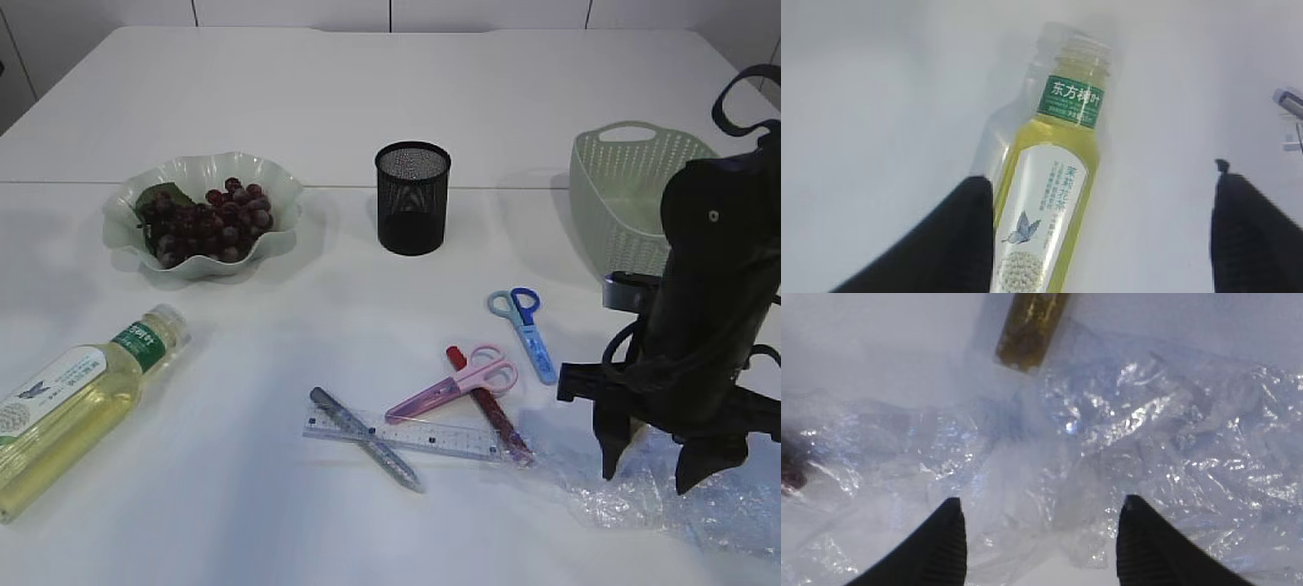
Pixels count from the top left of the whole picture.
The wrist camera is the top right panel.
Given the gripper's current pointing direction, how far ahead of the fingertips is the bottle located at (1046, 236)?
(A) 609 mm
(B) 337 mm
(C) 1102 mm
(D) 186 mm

(D) 186 mm

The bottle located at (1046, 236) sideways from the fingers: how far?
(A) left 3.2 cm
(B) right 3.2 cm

(A) left 3.2 cm

